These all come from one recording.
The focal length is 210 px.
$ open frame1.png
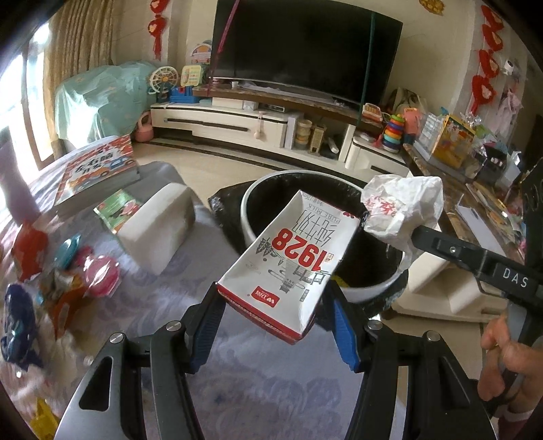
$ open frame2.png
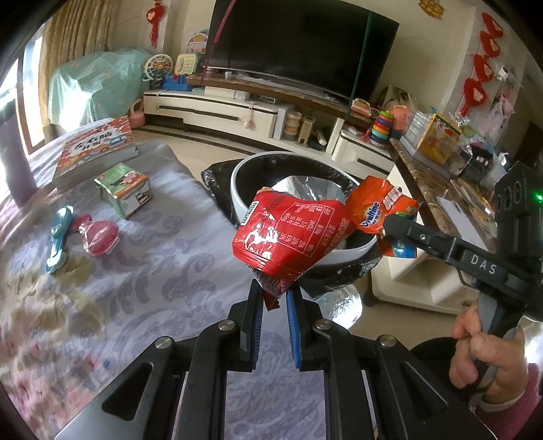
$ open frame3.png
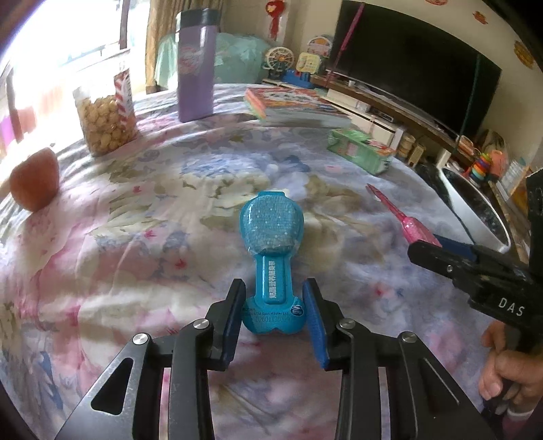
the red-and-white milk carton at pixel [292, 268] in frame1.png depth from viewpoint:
10.8cm.
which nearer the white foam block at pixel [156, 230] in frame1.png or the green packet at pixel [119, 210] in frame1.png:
The white foam block.
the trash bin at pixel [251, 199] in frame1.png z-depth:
23.5cm.
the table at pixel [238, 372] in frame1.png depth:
13.2cm.
